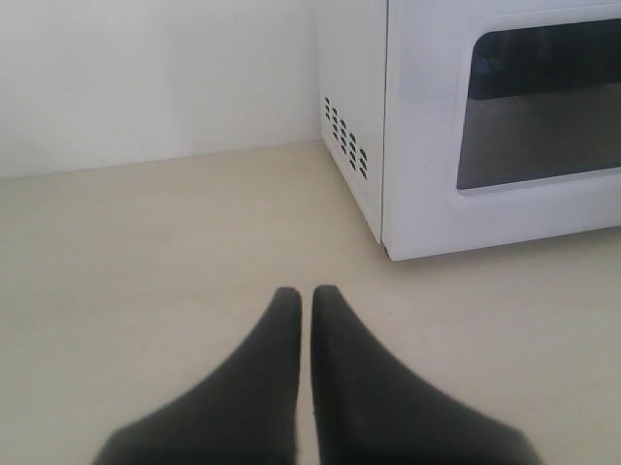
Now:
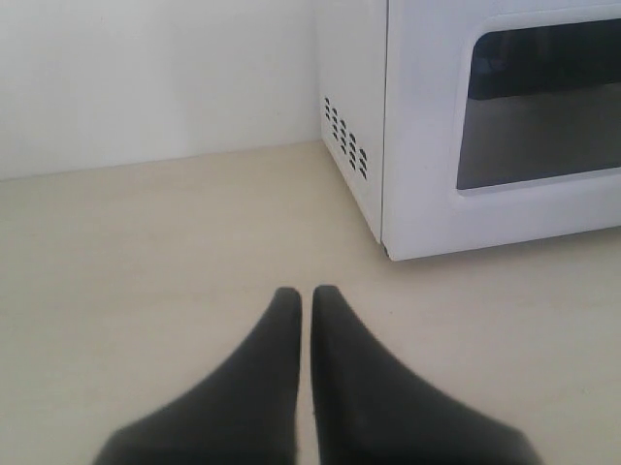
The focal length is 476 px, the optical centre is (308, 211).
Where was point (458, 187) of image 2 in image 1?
[458, 187]
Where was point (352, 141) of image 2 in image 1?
[352, 141]
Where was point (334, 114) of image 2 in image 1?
[334, 114]
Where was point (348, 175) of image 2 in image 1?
[348, 175]
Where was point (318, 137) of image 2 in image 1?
[318, 136]
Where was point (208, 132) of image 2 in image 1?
[208, 132]
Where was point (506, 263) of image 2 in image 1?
[506, 262]
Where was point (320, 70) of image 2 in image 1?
[320, 70]
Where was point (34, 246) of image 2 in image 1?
[34, 247]
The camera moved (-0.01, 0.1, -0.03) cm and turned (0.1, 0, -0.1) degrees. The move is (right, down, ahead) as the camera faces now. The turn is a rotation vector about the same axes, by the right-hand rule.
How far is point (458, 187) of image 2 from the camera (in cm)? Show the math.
Match in image 1: (458, 187)
Lens distortion: small
Without the rotation = (458, 187) rotated by (-0.1, 0, 0.1) degrees = (458, 188)
Parallax in y = 188 − 187 = 1 px, too small to triangulate
Depth ≈ 38.7 cm
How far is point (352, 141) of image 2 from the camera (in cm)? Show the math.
Match in image 1: (352, 141)
Lens distortion: small
Without the rotation = (352, 141) rotated by (-0.1, 0, 0.1) degrees = (352, 142)
Parallax in y = 142 − 141 = 1 px, too small to triangulate
Depth ≈ 48.2 cm
